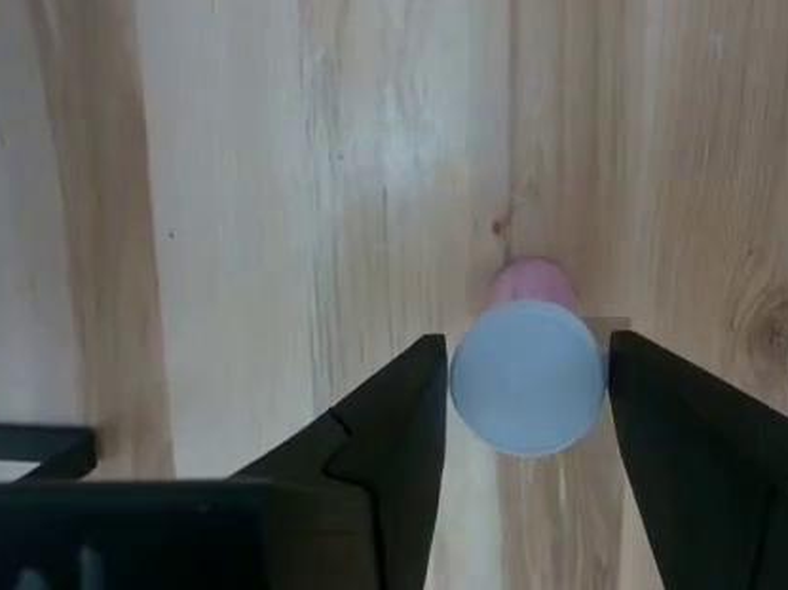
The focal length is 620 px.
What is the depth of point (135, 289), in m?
0.173
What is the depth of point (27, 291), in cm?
17.7
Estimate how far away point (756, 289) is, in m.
0.158
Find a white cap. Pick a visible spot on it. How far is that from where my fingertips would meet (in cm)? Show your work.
Where the fingertips would meet: pixel (528, 361), depth ≈ 11.0 cm
White cap: pixel (526, 374), depth ≈ 10.3 cm
Ahead = object depth − fingertip depth = 10.3 − 11.0 = -0.7 cm
Right of the fingertips ≈ -0.1 cm
Down from the fingertips ≈ 0.1 cm
Straight-line distance = √(ahead² + right² + down²) = √((-0.7)² + (-0.1)² + 0.1²) = 0.7 cm
